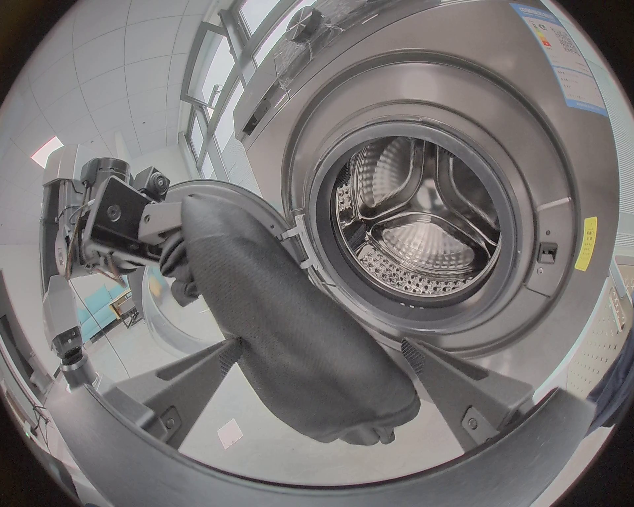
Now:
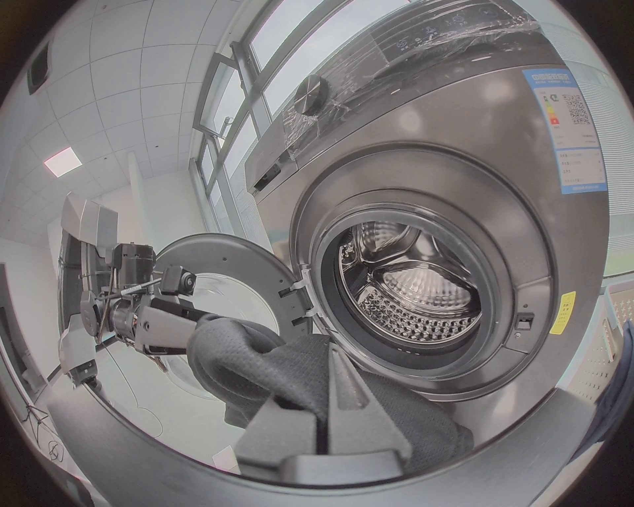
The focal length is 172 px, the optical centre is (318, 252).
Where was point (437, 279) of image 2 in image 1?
[438, 238]
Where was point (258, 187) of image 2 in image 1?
[247, 131]
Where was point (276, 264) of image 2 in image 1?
[265, 208]
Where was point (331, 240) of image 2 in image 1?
[326, 171]
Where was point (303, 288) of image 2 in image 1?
[297, 236]
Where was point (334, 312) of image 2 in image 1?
[332, 264]
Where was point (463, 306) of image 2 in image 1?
[466, 265]
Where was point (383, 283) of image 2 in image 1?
[382, 242]
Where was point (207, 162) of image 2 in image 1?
[196, 134]
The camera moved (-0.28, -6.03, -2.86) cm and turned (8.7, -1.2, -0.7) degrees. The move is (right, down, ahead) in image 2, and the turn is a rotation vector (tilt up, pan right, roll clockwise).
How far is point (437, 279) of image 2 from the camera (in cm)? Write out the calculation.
Same point in image 1: (438, 238)
Lens distortion: too large to triangulate
Depth by eye ≈ 44.2 cm
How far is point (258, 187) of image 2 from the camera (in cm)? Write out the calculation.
Same point in image 1: (247, 131)
Lens distortion: too large to triangulate
Depth by eye ≈ 37.7 cm
